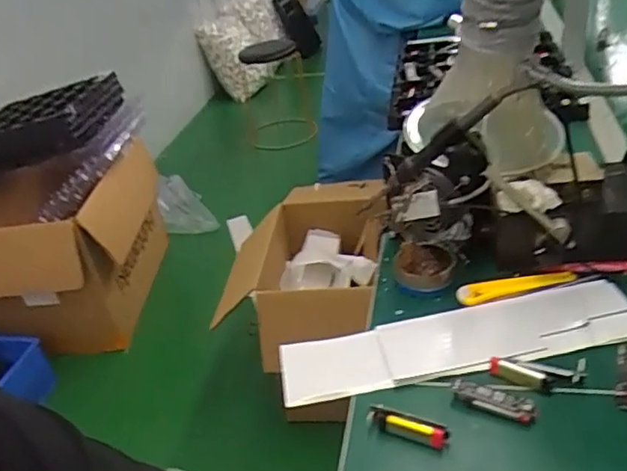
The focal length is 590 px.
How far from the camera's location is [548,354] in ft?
1.79

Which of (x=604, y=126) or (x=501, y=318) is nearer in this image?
(x=501, y=318)

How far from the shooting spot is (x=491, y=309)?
59.9 centimetres

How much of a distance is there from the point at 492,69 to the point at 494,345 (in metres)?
0.29

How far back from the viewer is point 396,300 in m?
0.65

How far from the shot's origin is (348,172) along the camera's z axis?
2179 mm

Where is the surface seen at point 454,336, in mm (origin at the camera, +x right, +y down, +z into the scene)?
(138, 99, 570)

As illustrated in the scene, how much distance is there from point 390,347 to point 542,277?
0.19m

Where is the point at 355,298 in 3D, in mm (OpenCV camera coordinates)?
(87, 133, 1227)

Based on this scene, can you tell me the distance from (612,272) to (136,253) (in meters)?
1.80

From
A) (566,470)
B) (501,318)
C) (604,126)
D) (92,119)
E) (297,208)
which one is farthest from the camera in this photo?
(92,119)

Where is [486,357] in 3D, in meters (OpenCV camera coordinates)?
(0.161, 0.114, 0.543)

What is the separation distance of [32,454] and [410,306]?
1.420 ft

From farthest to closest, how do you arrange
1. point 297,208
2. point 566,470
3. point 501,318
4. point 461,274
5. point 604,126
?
1. point 297,208
2. point 604,126
3. point 461,274
4. point 501,318
5. point 566,470

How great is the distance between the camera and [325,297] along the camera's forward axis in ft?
4.13

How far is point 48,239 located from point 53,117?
425 mm

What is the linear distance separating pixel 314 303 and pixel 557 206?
2.394 ft

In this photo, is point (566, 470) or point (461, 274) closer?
point (566, 470)

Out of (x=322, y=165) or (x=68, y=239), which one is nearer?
(x=68, y=239)

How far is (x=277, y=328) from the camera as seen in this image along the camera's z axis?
1.32 meters

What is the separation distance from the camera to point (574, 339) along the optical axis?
1.822ft

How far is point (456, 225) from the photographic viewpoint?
27.17 inches

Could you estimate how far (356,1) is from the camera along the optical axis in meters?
2.06
